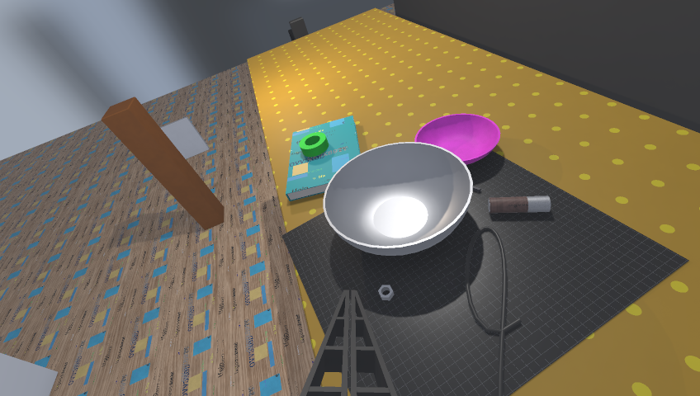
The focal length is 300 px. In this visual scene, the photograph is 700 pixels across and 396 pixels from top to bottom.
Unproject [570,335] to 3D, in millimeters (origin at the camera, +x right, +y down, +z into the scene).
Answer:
(213, 133, 293)

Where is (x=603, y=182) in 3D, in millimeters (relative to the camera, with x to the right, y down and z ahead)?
(337, -20, 403)

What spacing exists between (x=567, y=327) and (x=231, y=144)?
272.9 centimetres

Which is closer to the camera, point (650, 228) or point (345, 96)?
point (650, 228)

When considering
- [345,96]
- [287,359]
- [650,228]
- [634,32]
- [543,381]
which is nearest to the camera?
[543,381]

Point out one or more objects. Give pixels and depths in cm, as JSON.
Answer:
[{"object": "bowl", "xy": [398, 198], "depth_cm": 47.4}, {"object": "book", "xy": [324, 164], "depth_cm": 56.4}, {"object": "battery", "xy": [519, 205], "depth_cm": 39.1}, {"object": "nut", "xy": [383, 289], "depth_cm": 37.3}]

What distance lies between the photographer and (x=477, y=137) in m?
0.520

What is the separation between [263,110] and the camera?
2.803 feet

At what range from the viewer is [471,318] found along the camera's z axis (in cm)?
32.8

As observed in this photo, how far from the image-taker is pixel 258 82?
1.033 m

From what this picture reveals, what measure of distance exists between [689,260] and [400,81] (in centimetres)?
61.6

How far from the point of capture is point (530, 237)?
14.77 inches

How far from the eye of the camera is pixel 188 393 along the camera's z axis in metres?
1.223

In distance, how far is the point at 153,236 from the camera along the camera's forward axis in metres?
2.019

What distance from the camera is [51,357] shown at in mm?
1534

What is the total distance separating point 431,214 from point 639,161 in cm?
28.7

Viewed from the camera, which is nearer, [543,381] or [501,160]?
[543,381]

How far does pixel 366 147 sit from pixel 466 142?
18.5cm
